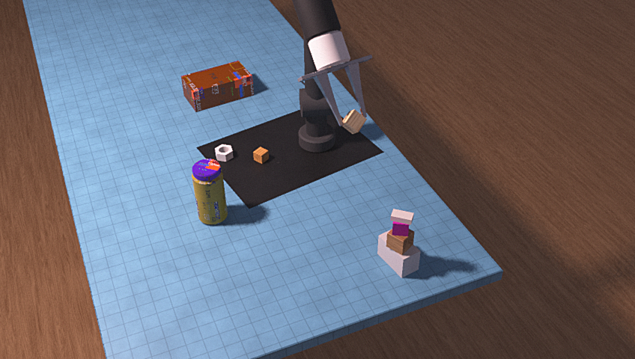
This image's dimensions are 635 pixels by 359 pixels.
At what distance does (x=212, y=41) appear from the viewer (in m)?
2.13

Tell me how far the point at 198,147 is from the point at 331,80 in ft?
1.48

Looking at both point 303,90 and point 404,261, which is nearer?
point 404,261

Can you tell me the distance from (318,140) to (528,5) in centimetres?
320.3

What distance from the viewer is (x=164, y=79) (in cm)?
196.1

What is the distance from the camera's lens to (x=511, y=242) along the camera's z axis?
277.9 cm

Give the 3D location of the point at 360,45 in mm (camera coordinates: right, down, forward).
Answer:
(249, -773, 4029)

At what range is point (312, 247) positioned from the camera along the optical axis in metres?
1.44

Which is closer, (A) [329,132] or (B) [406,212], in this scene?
(B) [406,212]

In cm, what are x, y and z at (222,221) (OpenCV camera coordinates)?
(-20.5, 8.9, 149.7)

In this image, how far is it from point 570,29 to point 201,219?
10.948ft

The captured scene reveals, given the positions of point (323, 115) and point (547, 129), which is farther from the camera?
point (547, 129)

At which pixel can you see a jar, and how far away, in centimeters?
(209,191), 143.3 centimeters

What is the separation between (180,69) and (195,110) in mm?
235

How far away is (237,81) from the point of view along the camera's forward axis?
184.1cm

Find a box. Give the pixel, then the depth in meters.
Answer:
(217, 86), 1.818 meters

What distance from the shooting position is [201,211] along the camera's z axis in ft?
4.83

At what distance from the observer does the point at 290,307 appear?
4.333ft

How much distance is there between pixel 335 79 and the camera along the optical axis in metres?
1.95
